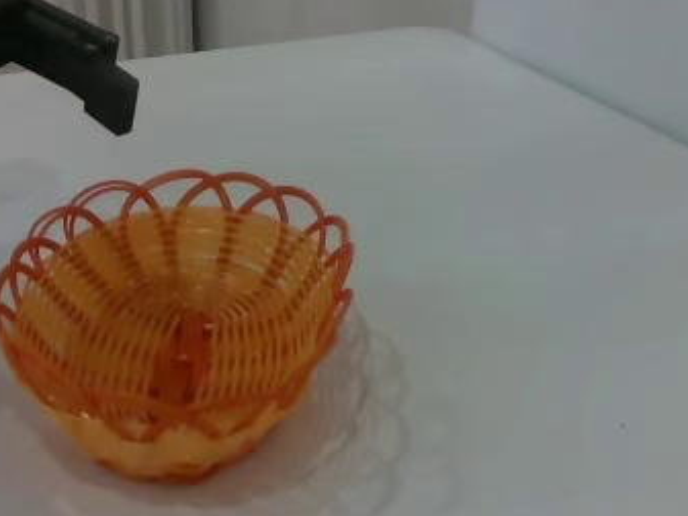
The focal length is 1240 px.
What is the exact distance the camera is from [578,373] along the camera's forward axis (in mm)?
476

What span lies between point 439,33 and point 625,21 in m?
0.177

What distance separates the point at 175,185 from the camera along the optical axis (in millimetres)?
626

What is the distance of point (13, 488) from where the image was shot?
397 millimetres

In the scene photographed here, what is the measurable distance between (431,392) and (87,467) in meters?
0.130

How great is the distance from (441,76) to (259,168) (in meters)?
0.196

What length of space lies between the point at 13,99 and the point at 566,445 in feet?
1.488

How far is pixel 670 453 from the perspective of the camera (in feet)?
1.412

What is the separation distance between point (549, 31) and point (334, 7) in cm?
75.7

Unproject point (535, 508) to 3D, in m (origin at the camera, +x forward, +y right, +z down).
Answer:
(0.399, 0.060, 0.080)

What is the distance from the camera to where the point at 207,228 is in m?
0.491

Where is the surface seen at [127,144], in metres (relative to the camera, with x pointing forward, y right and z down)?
(0.685, -0.120, -0.064)

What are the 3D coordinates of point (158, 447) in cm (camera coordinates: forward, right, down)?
(38.4, -5.8, 6.0)

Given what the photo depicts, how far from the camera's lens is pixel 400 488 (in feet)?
1.331

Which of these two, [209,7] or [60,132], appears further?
[209,7]

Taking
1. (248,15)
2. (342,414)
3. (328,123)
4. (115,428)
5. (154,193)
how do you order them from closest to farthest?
(115,428), (342,414), (154,193), (328,123), (248,15)

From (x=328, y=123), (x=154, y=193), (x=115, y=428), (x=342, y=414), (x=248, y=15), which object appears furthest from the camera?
(x=248, y=15)

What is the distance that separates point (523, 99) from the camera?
2.526ft

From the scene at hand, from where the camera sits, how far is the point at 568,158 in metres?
0.681

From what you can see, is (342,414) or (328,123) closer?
(342,414)

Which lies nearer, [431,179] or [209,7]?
[431,179]

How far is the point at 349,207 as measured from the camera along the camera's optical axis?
61.3 centimetres

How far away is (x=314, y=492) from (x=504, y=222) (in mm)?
237
